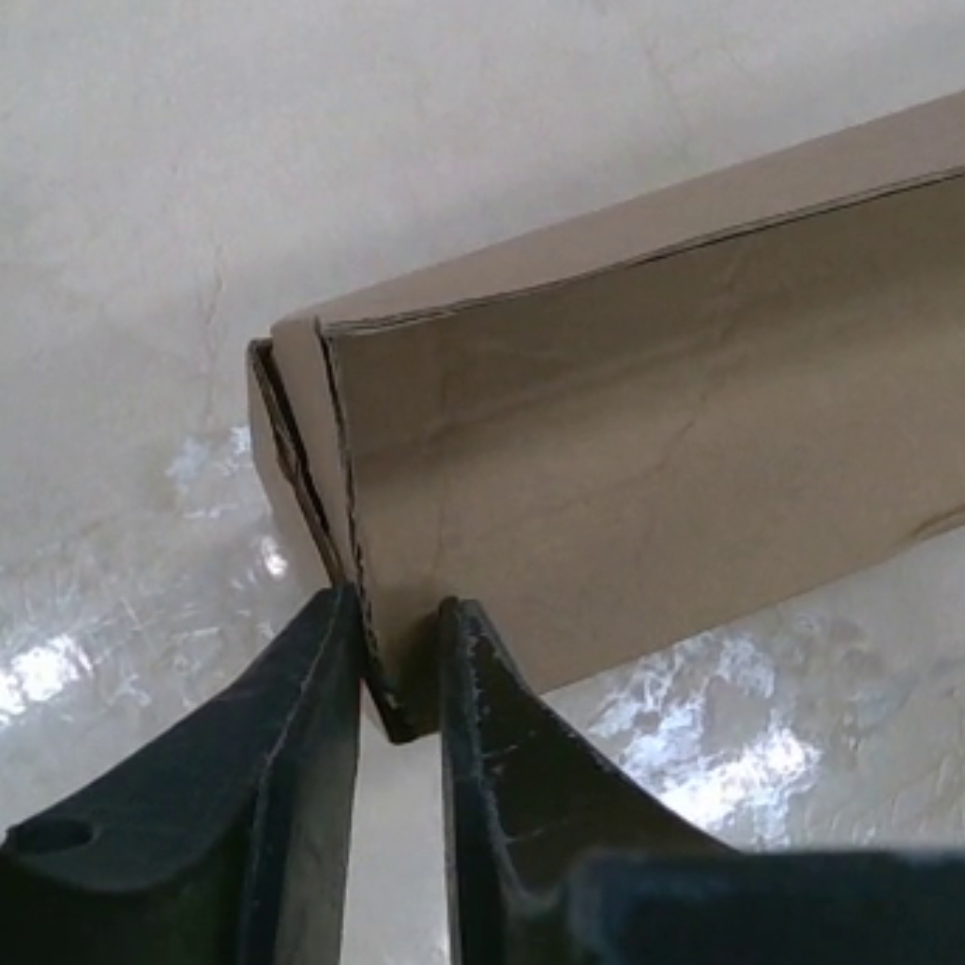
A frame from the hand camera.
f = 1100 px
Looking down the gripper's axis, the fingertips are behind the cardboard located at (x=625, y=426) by 2.6 centimeters.
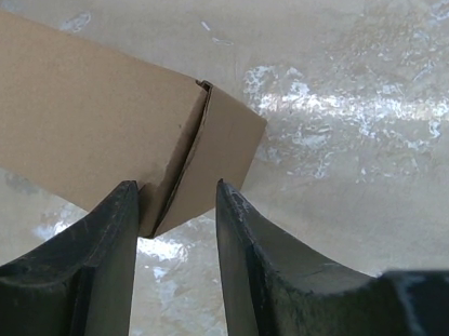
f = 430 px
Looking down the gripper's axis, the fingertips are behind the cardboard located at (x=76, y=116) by 2.7 centimeters.
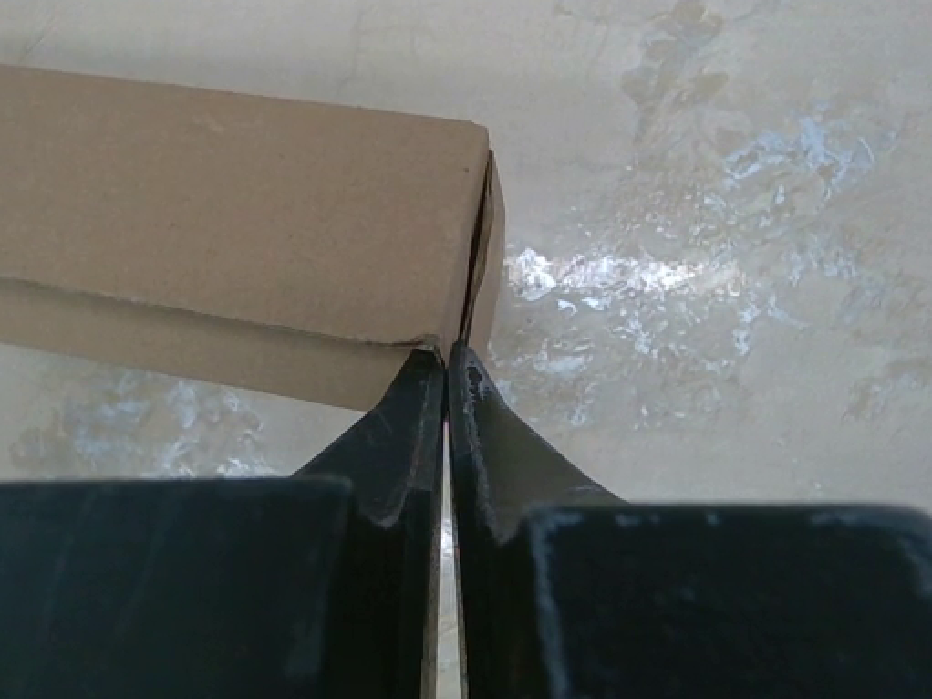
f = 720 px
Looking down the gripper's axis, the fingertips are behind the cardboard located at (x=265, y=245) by 1.5 centimeters.
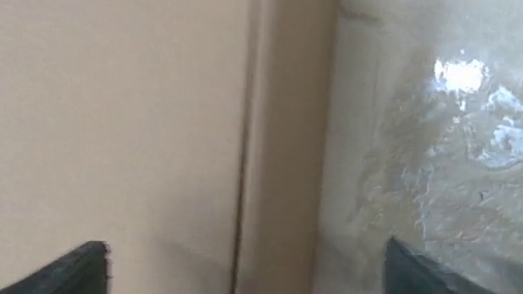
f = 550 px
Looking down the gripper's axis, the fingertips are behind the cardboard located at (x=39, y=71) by 6.5 centimeters.
